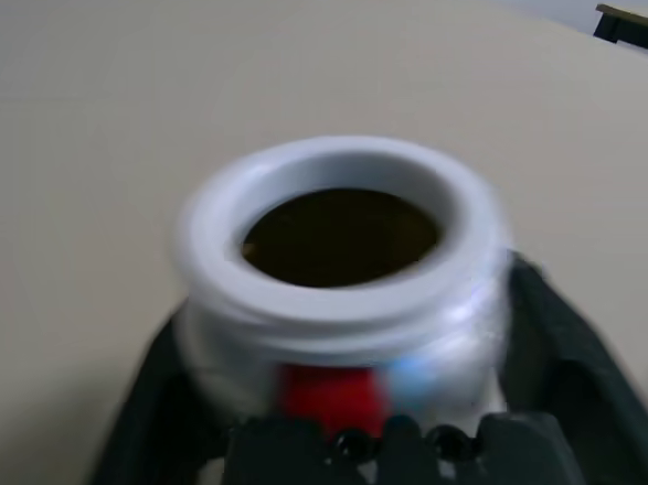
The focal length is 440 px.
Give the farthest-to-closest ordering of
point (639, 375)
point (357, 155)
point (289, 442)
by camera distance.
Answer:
point (639, 375) > point (357, 155) > point (289, 442)

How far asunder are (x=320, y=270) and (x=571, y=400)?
5.5 cm

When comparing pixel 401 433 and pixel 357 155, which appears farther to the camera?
pixel 357 155

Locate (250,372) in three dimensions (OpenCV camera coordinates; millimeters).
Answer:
(-13, 22, 74)

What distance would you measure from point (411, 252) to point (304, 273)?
0.03 metres

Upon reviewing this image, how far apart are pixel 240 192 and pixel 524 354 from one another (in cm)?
6.7

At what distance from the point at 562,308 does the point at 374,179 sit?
0.05 metres

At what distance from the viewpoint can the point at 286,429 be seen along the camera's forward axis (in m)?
0.06

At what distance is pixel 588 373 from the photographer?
73 millimetres

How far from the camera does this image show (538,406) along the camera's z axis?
0.08 meters

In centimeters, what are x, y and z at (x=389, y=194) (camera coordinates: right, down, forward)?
(1.4, -1.0, 9.5)

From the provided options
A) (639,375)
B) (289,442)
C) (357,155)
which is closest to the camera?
(289,442)

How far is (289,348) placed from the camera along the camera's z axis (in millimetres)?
68

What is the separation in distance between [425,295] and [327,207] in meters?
0.04

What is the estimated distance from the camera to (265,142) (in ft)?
0.97

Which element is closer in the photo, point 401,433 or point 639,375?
point 401,433

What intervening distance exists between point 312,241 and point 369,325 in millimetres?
36

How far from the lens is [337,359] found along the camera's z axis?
0.222 ft

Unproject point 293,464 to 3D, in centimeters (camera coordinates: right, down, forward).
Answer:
(-0.4, 3.0, 5.7)

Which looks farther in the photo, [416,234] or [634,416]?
[416,234]

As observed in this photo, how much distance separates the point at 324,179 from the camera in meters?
0.10

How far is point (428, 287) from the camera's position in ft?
0.23

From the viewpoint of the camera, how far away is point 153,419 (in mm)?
73
